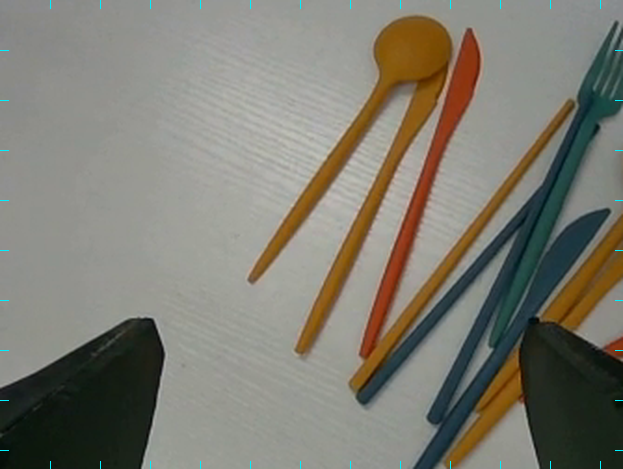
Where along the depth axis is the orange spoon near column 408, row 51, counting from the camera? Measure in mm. about 398 mm
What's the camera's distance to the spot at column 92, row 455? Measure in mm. about 112 mm
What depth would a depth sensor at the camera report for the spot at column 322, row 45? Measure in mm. about 417 mm
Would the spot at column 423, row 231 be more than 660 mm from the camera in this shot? no
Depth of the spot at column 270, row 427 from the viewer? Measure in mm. about 373 mm
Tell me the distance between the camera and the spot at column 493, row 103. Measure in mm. about 388 mm
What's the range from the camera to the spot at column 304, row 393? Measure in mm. about 374 mm
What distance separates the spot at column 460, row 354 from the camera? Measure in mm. about 358 mm
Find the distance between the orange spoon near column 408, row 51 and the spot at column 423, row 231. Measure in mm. about 100 mm
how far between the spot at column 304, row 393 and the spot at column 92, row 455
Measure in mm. about 268 mm
